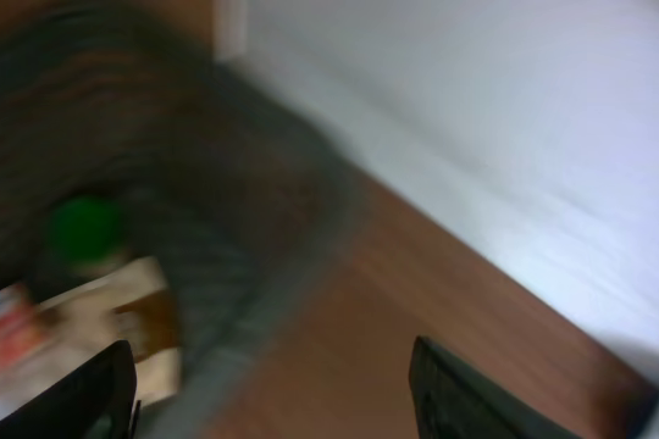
Q: can u tell if the ribbed green lid is left or right of gripper
A: left
Q: Range to the ribbed green lid? (Unit: inches)
A: 16.2
